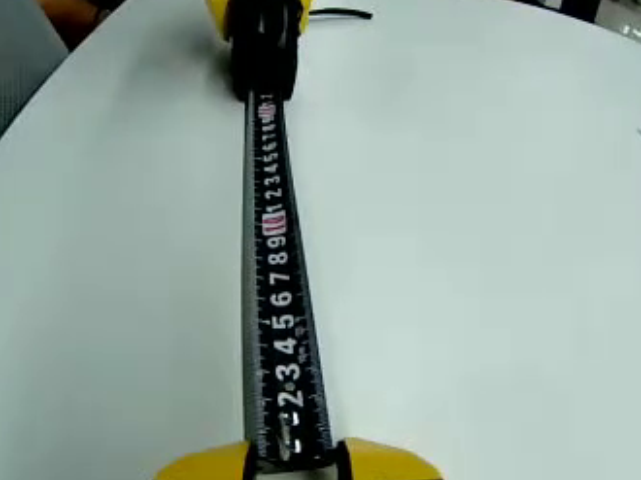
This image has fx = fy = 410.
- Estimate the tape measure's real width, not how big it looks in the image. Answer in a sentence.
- I'd say 2.6 cm.
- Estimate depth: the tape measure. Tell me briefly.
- 12.3 cm, roughly.
